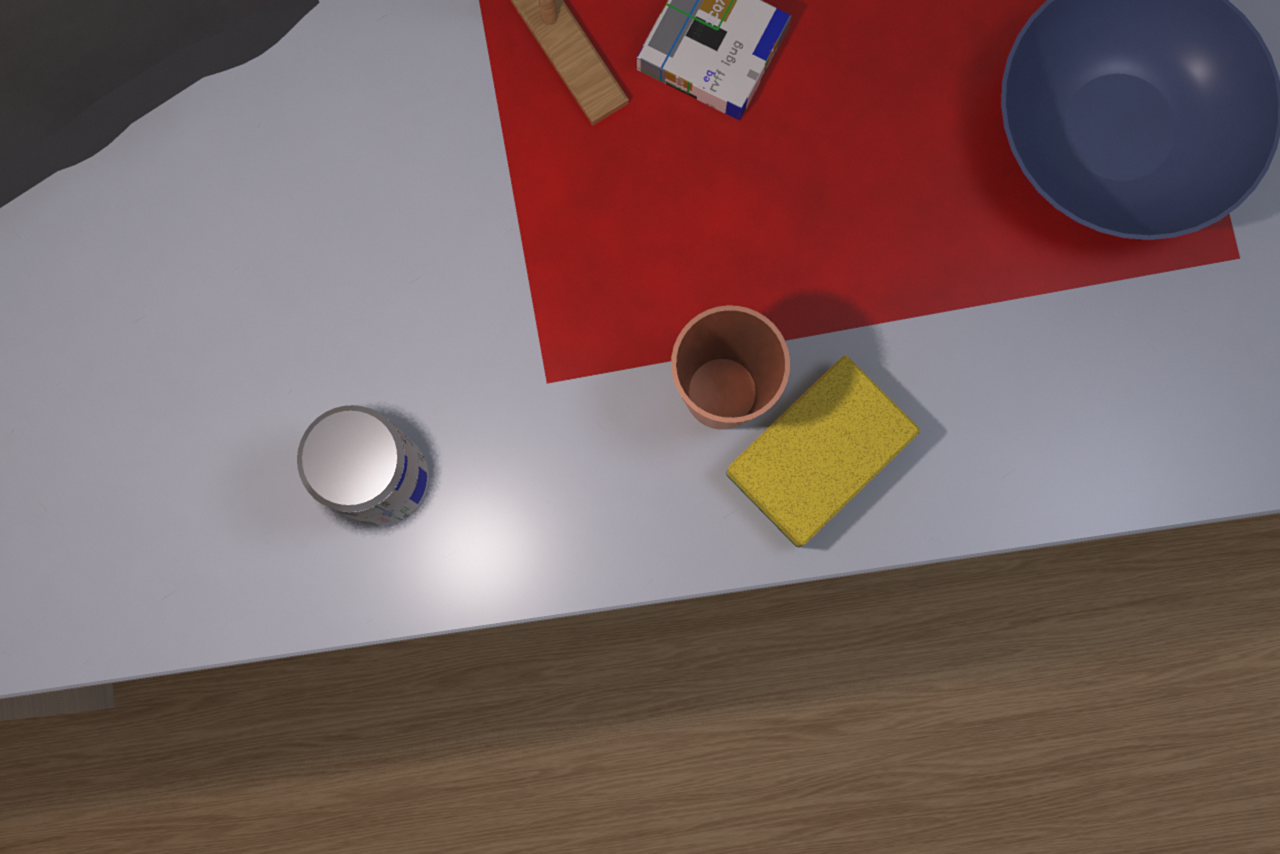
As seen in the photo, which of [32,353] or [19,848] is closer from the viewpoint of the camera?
[32,353]

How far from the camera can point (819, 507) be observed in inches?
42.76

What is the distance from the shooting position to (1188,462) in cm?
112.4

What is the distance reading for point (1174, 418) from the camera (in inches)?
44.41

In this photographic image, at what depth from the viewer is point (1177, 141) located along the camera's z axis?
114.9 centimetres

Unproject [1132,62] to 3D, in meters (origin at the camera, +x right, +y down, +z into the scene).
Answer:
(0.347, -0.257, 1.156)

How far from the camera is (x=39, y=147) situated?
0.92 meters

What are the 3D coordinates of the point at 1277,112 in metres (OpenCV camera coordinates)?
(0.427, -0.210, 1.099)

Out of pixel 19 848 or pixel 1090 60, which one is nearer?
pixel 1090 60

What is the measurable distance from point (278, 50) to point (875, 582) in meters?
0.87

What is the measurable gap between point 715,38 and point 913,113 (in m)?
0.15

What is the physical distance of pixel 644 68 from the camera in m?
1.15

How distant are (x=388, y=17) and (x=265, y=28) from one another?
0.768 feet

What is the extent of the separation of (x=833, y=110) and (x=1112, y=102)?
0.20 metres

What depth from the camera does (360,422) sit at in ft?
3.30

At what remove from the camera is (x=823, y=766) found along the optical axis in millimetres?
1699
